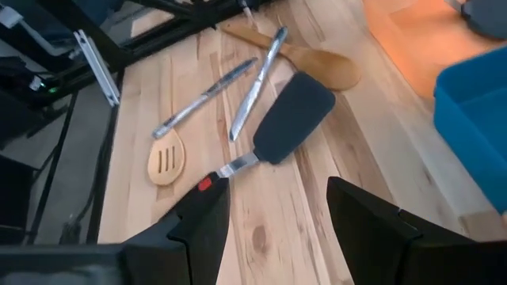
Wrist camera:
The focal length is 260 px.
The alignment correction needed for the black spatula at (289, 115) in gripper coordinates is 2.9 cm right and 2.8 cm down.
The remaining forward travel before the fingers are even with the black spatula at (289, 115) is 22.5 cm.
